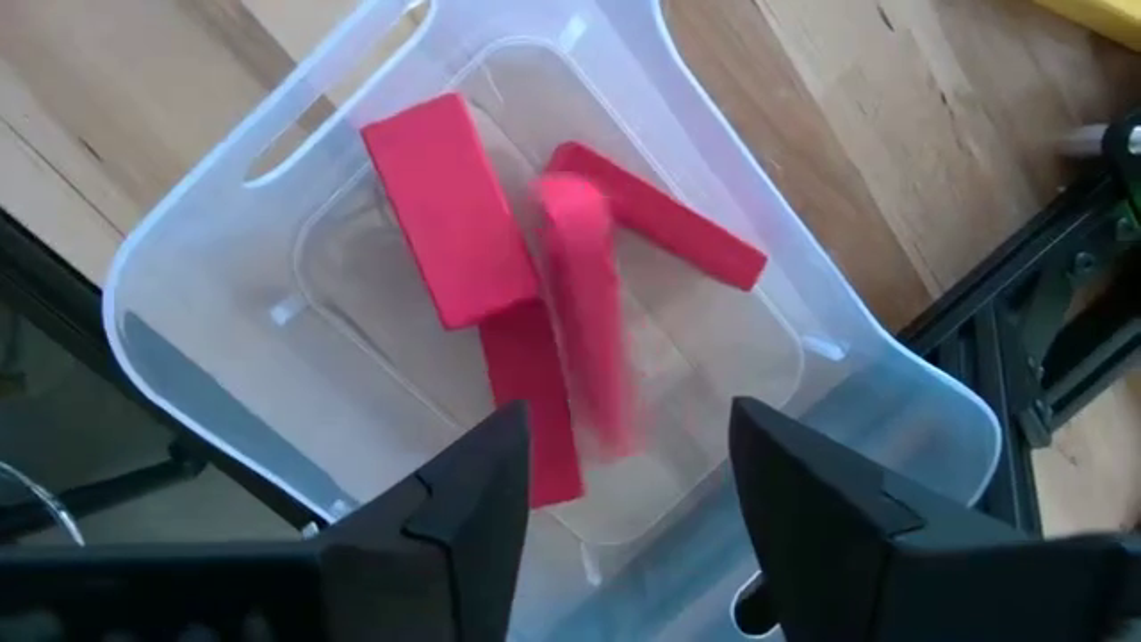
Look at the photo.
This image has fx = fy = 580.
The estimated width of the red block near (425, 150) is 2.8 centimeters.
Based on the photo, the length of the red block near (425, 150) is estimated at 5.8 centimeters.
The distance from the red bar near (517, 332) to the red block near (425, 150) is 5.9 centimeters.
